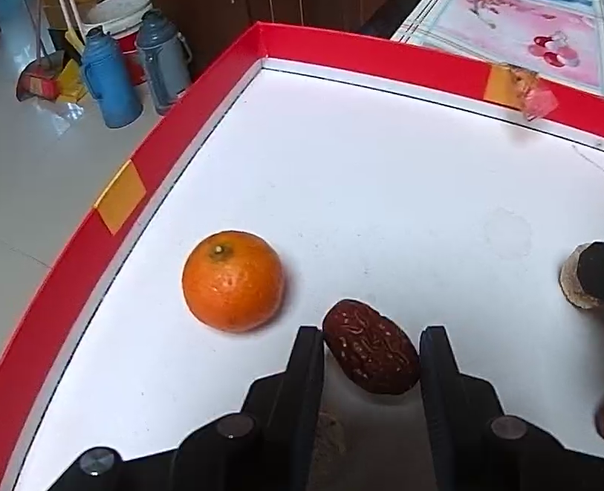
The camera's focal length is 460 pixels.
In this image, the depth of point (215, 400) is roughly 5.3 inches.
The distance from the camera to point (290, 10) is 51.6 inches.
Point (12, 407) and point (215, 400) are 2.7 inches apart.
